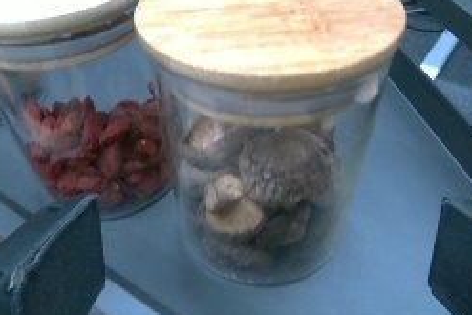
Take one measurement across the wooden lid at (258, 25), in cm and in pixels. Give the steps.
Actual span ≈ 6.2 cm
Edges: (136, 25), (404, 25)
Span in pixels = 404 - 136 = 268 px
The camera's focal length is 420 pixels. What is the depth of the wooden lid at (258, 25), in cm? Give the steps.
Depth = focal length * actual span / span in pixels = 420 * 6.2 / 268 = 9.7 cm
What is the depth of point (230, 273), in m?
0.146
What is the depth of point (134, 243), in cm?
16.3
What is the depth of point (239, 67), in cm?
8.4
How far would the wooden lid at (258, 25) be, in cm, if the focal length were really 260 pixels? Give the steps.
Depth = focal length * actual span / span in pixels = 260 * 6.2 / 268 = 6.0 cm
